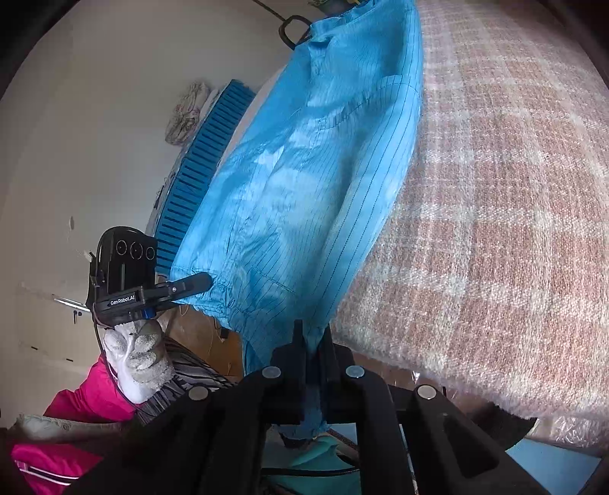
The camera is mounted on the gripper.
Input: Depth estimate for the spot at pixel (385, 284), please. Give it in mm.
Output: 134 mm or so.
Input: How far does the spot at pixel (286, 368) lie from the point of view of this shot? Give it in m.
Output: It's about 0.083 m away.
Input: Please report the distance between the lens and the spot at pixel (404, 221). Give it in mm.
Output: 133 mm, roughly.
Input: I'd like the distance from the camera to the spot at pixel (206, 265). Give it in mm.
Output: About 166 mm from the camera.
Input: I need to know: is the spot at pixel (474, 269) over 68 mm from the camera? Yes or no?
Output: Yes
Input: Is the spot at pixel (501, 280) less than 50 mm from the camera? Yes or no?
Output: No
